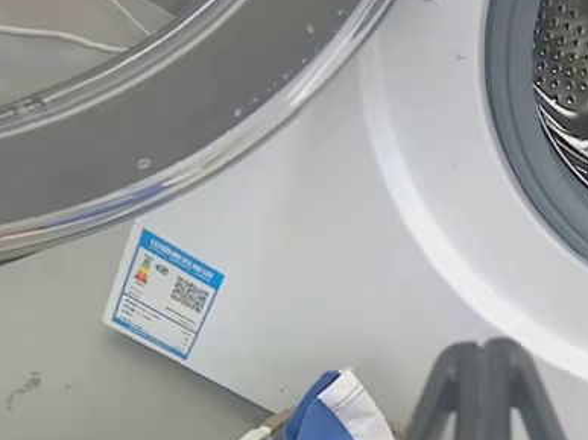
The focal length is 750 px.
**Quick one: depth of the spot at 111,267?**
about 77.9 cm

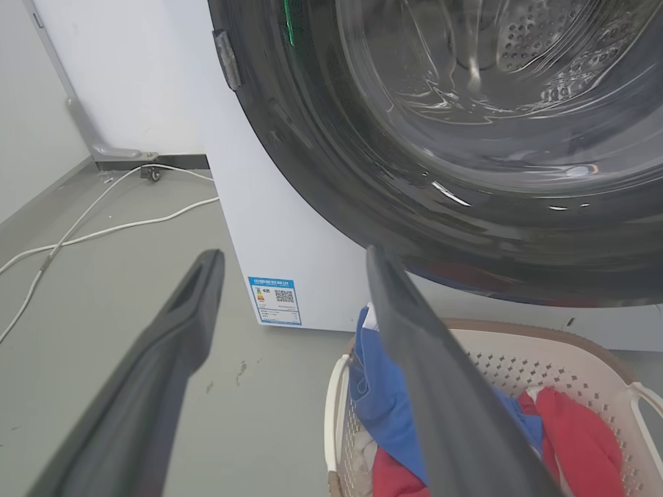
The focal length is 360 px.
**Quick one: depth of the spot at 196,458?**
about 48.1 cm

